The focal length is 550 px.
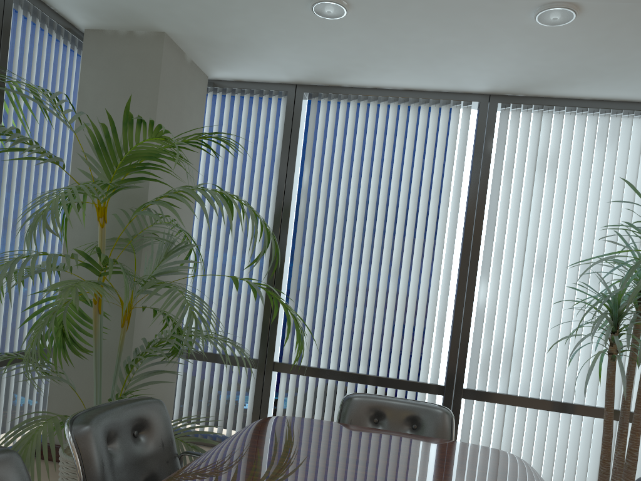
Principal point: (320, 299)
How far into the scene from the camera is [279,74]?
430 centimetres

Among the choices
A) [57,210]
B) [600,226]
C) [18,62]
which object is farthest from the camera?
[600,226]

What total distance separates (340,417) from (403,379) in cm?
141

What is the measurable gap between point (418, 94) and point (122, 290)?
2.67 meters

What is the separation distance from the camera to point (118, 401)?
2.45 m

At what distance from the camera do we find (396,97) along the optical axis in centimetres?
432

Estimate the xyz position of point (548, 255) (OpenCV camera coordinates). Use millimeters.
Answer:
(1759, -336, 4268)

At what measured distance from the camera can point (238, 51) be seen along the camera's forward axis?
3.93 m

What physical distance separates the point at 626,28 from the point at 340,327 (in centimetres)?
273

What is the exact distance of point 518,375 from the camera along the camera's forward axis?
428cm

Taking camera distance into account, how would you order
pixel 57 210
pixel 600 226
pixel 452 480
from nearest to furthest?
pixel 452 480 → pixel 57 210 → pixel 600 226

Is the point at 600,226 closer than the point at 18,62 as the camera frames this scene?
No

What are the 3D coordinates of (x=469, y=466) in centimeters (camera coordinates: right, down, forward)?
(65, 73, 240)

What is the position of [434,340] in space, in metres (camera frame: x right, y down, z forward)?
(0.92, 0.33, 4.42)

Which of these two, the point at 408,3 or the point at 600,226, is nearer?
the point at 408,3

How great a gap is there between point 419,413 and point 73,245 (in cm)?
263

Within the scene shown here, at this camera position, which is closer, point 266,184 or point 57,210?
point 57,210

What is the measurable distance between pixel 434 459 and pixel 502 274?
2276 mm

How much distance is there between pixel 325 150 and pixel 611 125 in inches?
86.7

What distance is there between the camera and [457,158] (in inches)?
172

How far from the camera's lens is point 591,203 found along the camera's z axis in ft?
13.8

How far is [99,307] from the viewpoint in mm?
2781

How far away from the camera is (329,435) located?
2643mm
